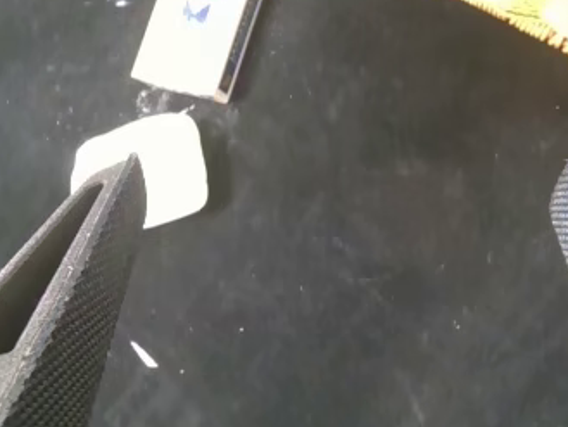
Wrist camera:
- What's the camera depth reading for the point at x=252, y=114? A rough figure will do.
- About 33 cm.
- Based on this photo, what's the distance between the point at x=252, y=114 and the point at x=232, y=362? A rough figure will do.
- About 14 cm.
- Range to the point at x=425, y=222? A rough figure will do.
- About 28 cm.
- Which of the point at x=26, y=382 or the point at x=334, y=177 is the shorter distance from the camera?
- The point at x=26, y=382.
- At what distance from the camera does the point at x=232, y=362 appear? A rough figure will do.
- About 31 cm.
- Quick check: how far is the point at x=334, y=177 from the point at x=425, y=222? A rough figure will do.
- About 6 cm.
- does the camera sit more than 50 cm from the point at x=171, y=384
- No.
